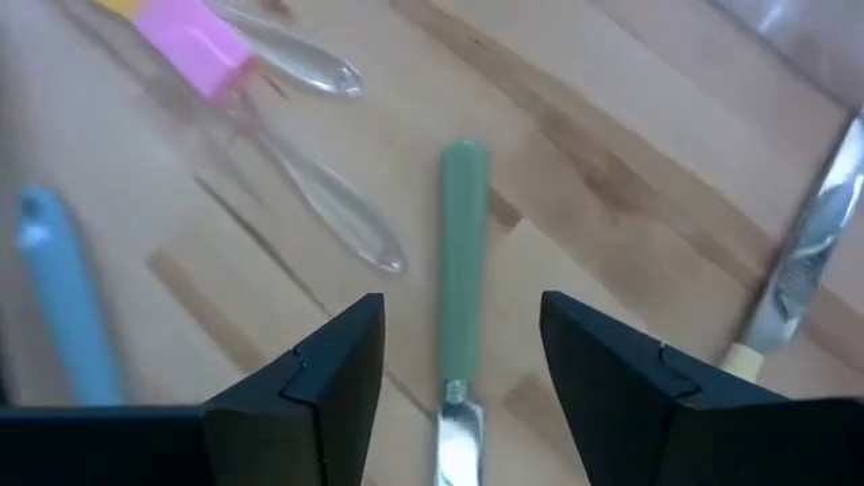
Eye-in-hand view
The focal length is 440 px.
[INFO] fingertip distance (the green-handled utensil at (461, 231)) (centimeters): 7.5
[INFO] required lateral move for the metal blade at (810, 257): right
